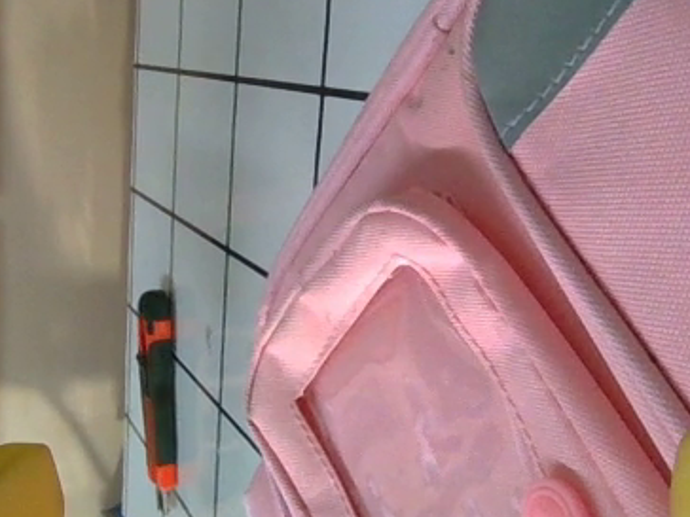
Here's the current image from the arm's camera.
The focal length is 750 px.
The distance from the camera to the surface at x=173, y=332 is 53.5 centimetres.
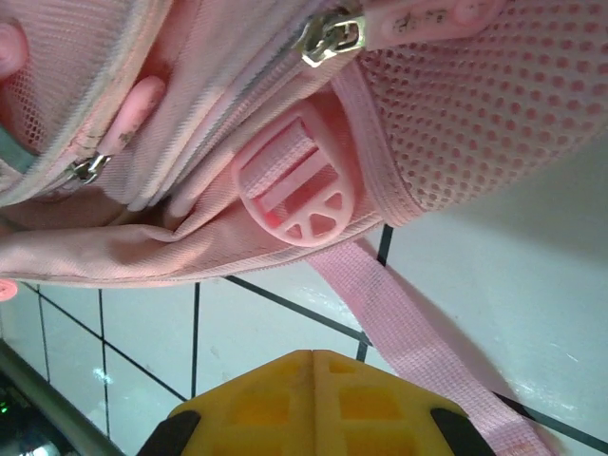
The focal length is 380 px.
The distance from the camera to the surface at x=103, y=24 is 10.8 centimetres.
